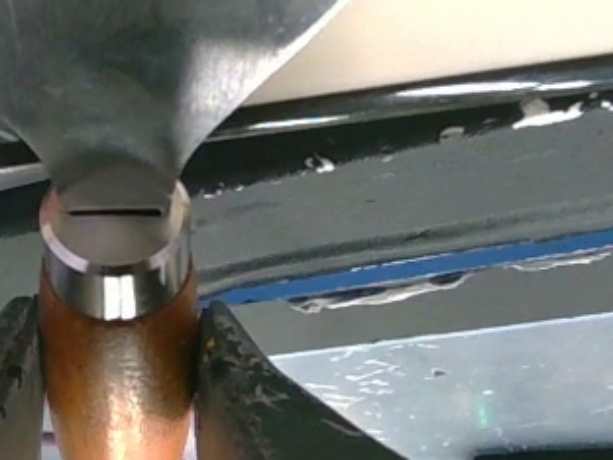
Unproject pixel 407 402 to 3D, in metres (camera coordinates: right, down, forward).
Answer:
(0.040, 0.072, 0.372)

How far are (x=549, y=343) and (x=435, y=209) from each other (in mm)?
123

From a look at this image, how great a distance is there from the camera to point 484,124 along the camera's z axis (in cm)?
15.4

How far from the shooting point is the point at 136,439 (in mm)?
129

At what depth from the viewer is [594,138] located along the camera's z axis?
16.1 cm

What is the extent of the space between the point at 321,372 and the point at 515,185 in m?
0.148

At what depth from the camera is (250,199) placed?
171 mm

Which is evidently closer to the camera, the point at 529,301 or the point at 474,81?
the point at 474,81

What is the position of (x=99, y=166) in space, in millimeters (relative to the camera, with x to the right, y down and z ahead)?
(-27, -8, 106)

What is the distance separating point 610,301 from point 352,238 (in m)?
0.087

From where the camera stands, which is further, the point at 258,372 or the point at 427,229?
the point at 427,229

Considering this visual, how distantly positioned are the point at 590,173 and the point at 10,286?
0.135m

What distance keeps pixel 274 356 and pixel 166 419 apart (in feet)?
0.500

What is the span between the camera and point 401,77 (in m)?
0.131

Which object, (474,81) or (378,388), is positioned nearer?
(474,81)

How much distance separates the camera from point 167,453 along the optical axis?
0.444ft

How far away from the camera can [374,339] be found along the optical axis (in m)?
0.267

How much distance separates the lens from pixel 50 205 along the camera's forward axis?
108mm

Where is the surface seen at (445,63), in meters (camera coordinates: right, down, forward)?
(0.019, -0.024, 0.128)

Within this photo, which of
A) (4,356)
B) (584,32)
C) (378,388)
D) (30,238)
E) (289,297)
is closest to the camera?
(4,356)

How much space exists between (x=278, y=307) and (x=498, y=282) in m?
0.055

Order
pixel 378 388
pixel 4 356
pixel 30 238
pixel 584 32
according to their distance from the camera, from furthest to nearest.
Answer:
pixel 378 388 > pixel 30 238 > pixel 584 32 > pixel 4 356

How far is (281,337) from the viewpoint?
261 mm
